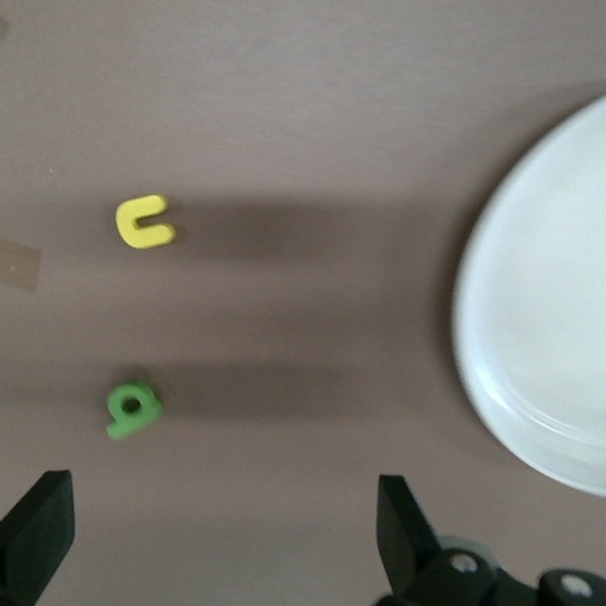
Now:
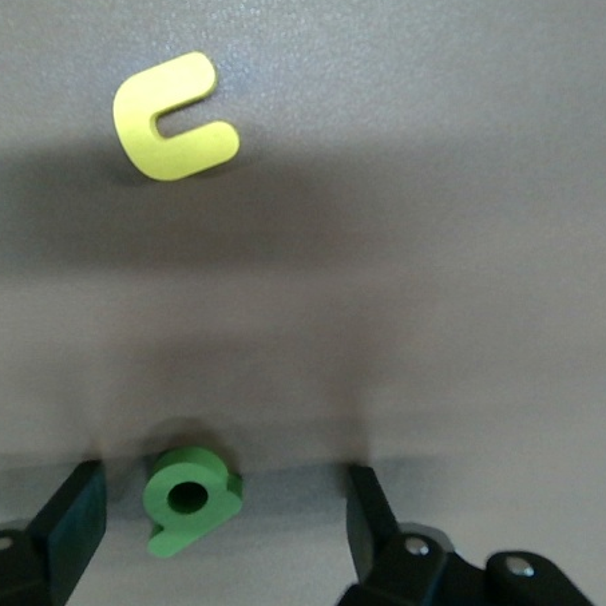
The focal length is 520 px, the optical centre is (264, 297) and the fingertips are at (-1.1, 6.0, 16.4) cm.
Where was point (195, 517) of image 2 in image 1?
[134, 417]
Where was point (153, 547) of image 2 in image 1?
[109, 432]
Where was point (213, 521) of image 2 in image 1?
[143, 422]
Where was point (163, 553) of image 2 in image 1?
[115, 436]
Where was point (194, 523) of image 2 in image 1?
[132, 421]
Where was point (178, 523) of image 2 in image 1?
[124, 419]
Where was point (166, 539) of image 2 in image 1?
[117, 428]
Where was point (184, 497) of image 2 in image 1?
[129, 405]
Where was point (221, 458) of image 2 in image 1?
[151, 388]
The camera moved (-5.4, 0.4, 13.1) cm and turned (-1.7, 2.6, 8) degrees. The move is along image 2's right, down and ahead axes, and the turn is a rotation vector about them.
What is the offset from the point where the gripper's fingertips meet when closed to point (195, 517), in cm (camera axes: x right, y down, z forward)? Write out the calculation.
In image 1: (134, 417)
Lens distortion: small
With the camera's turn undone = (134, 417) rotated by (1.7, -2.6, -8) degrees = (127, 421)
Shift in y = 421 - 517 = -96 px
Pixels from centre = 421 - 297 = 124 px
Depth = (focal length * move down - pixels from centre * move ahead) / shift = (520 * 0.4 - 124 * 13.1) / (-96) = (208 - 1624.4) / (-96) = -1416.4 / (-96) = 14.8 cm
Right of the camera = (x - centre x) * depth / focal length = (195 - 264) * 14.8 / 520 = -2.0 cm
Down from the camera = (y - centre y) * depth / focal length = (517 - 297) * 14.8 / 520 = 6.3 cm
From the fingertips = (right, down, depth) - fingertips = (-2.0, 6.3, 14.8) - (-1.1, 6.0, 16.4) = (-0.9, 0.3, -1.6) cm
Between the fingers? yes
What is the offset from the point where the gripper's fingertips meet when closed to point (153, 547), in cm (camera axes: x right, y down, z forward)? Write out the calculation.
In image 1: (109, 432)
Lens distortion: small
With the camera's turn undone = (109, 432) rotated by (1.7, -2.6, -8) degrees = (104, 439)
Shift in y = 439 - 547 = -108 px
Pixels from centre = 439 - 297 = 142 px
Depth = (focal length * move down - pixels from centre * move ahead) / shift = (520 * 0.4 - 142 * 13.1) / (-108) = (208 - 1860.2) / (-108) = -1652.2 / (-108) = 15.3 cm
Right of the camera = (x - centre x) * depth / focal length = (153 - 264) * 15.3 / 520 = -3.3 cm
Down from the camera = (y - centre y) * depth / focal length = (547 - 297) * 15.3 / 520 = 7.4 cm
From the fingertips = (right, down, depth) - fingertips = (-3.3, 7.4, 15.3) - (-1.1, 6.0, 16.4) = (-2.2, 1.4, -1.1) cm
Between the fingers? maybe
